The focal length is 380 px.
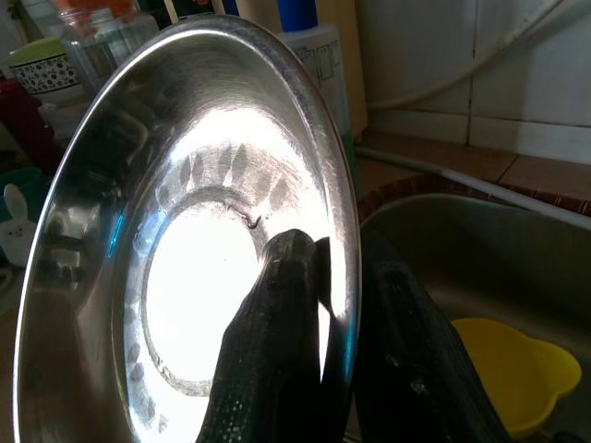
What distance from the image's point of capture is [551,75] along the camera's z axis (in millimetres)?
345

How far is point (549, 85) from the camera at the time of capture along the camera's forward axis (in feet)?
1.15

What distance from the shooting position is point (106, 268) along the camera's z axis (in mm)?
188

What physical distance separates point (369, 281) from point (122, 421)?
0.15m

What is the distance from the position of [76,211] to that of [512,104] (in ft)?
1.33

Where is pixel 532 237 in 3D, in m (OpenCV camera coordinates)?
(0.224, 0.019, 0.348)

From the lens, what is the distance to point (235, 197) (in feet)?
0.49

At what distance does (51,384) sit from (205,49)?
16.0cm

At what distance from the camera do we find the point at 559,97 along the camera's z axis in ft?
1.15

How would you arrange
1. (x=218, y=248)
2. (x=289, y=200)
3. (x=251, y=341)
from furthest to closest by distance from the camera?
(x=218, y=248)
(x=289, y=200)
(x=251, y=341)

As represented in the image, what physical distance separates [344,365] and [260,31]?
0.08 metres

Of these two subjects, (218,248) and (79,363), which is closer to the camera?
(218,248)

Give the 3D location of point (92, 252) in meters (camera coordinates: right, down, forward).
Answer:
(-0.102, 0.017, 0.185)

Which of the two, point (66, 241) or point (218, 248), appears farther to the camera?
point (66, 241)

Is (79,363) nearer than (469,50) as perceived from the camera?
Yes

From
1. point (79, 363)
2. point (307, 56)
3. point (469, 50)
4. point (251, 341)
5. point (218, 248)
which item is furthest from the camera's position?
point (469, 50)

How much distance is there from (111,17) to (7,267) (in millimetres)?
316

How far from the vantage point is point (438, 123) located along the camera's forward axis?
447 mm

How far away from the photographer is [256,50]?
0.10 metres

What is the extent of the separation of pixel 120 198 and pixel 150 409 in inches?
3.89

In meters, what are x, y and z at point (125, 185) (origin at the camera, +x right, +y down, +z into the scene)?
(-0.084, -0.016, 0.182)

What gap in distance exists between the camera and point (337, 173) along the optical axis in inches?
2.96

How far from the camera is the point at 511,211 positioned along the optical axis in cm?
35.0
